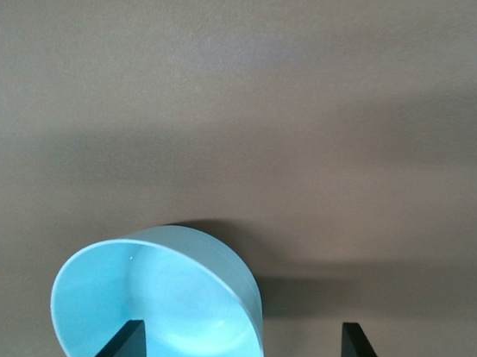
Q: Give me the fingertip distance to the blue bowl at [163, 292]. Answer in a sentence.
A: Measured at the fingertips, my distance to the blue bowl at [163, 292] is 79 mm.
